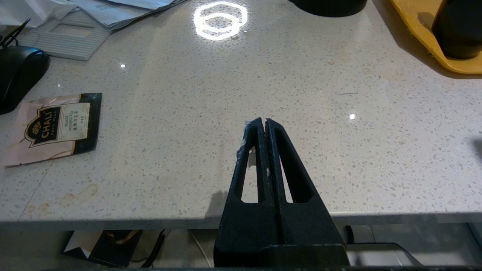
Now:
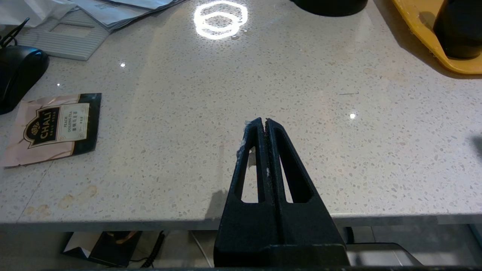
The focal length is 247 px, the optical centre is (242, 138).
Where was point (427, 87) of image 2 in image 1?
[426, 87]
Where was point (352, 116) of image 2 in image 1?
[351, 115]
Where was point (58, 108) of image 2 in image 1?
[58, 108]
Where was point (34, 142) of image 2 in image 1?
[35, 141]
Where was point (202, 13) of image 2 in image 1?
[202, 14]
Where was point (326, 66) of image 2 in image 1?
[325, 66]
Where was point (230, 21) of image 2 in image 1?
[230, 21]
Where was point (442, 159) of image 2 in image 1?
[440, 158]
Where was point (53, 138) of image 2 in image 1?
[54, 138]
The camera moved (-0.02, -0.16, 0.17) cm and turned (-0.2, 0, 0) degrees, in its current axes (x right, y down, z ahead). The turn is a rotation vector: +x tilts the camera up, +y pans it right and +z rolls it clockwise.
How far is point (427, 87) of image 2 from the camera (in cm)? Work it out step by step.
Match in image 1: (426, 87)
Lens distortion: small
Without the rotation = (426, 87) rotated by (0.2, 0, 0) degrees = (426, 86)
Shift in x = 426 - 427 = -1 px, too small to triangulate
Estimated depth ~ 31.7 cm
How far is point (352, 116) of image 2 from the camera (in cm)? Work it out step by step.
Match in image 1: (351, 115)
Lens distortion: small
Without the rotation = (351, 115) rotated by (0.2, 0, 0) degrees = (351, 114)
Shift in y = 114 - 116 = -2 px, too small to triangulate
Estimated depth ~ 29.2 cm
